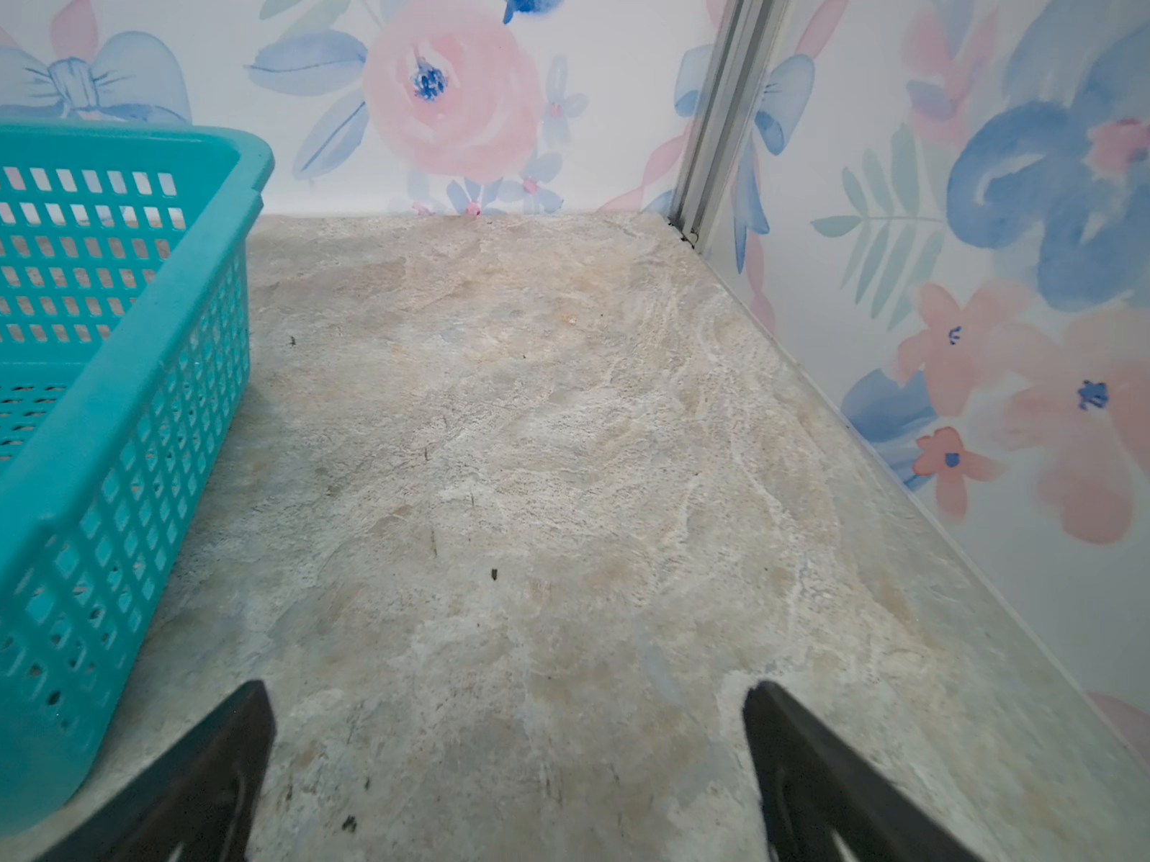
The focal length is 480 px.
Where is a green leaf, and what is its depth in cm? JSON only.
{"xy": [870, 157], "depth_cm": 31.1}
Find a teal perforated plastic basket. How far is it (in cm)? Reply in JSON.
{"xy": [55, 307], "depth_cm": 25.5}
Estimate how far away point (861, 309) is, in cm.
32.4
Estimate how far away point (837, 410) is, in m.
0.34
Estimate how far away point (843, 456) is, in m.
0.29
